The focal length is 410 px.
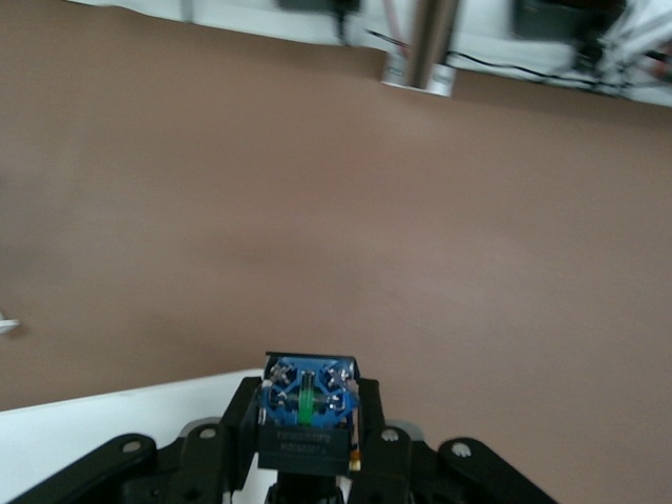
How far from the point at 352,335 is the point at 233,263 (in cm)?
17.0

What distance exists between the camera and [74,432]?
0.27 meters

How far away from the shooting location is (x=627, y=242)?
47.0cm

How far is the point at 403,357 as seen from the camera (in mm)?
464

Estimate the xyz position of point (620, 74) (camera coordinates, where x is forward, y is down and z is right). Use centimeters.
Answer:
(48.5, -21.7, 33.9)

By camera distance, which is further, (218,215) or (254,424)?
(218,215)

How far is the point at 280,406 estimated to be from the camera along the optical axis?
14.7 cm

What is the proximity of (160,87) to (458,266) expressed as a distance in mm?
464

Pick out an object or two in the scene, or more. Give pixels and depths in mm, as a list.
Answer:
- drawer (93, 419): 270 mm

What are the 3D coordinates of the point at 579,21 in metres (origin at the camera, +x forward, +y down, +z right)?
(0.444, -0.257, 0.265)

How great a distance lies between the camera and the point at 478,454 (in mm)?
106

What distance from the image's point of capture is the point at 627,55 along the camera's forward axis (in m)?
0.46

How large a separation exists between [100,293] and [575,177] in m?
0.60

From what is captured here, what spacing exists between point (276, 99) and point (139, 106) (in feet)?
0.63

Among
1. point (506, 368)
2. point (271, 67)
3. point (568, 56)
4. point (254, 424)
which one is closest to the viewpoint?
point (254, 424)

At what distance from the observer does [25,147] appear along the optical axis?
0.55 meters

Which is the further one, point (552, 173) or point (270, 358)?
point (552, 173)

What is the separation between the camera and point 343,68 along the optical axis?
21.26 inches
